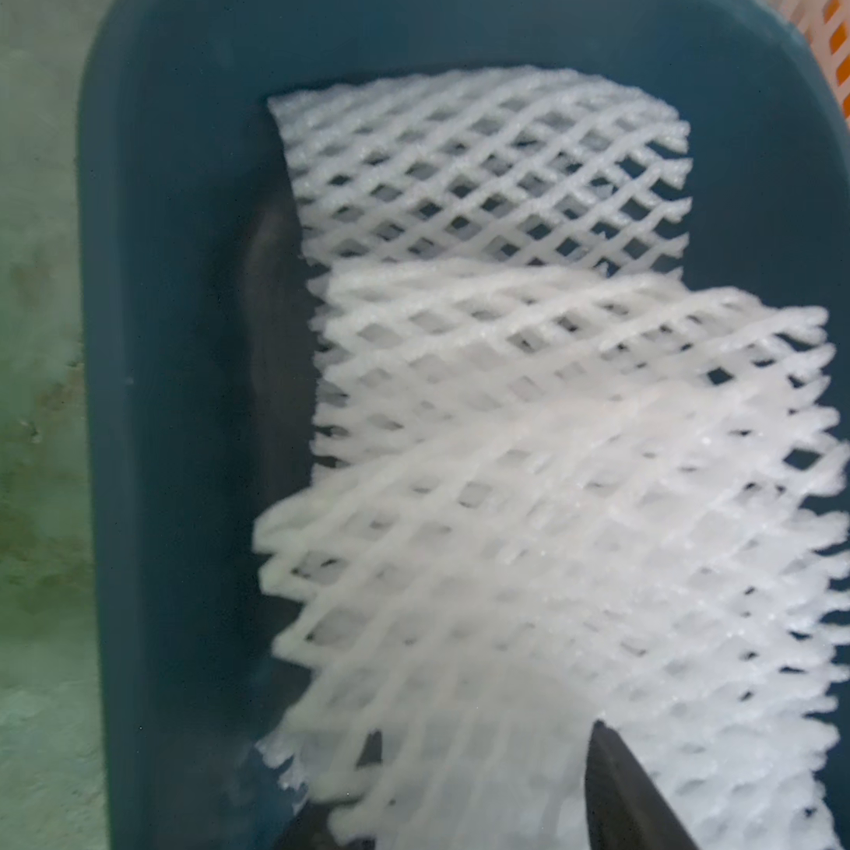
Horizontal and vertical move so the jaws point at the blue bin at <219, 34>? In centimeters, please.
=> left 5.0, up 10.9
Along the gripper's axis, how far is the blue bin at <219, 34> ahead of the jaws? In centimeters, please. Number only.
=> 5.8
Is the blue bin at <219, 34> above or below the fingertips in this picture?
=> above
